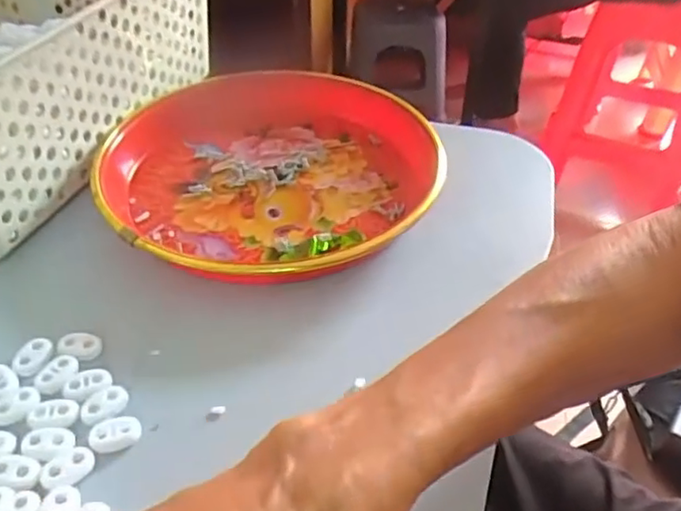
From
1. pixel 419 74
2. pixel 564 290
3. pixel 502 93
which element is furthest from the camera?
pixel 419 74

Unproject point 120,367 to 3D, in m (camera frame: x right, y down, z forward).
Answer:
(-0.107, 0.054, 0.310)

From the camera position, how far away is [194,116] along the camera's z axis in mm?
456

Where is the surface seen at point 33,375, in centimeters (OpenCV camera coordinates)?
(-14.7, 5.7, 30.5)

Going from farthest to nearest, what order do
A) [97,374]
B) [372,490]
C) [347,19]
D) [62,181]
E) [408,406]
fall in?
[347,19] → [62,181] → [97,374] → [408,406] → [372,490]

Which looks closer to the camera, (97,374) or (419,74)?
(97,374)

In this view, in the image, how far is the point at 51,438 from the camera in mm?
278

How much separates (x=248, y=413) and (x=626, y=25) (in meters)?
1.65

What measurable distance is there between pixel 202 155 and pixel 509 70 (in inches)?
61.82

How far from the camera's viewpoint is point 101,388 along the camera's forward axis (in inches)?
11.70

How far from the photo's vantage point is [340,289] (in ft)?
1.23

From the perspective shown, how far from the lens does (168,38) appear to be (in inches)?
17.79

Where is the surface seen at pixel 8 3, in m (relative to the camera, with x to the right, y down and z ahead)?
(-0.280, -0.212, 0.535)

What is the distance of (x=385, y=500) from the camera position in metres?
0.19

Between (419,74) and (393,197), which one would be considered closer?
(393,197)

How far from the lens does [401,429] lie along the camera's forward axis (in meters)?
0.20

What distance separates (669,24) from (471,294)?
146.4 centimetres

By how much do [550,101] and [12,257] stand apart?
2.03 meters

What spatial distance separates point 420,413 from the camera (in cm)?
20.9

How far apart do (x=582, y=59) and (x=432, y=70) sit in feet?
1.52

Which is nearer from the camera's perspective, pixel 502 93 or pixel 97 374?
pixel 97 374

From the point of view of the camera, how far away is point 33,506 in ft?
0.83

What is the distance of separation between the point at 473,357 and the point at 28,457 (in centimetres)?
19.2
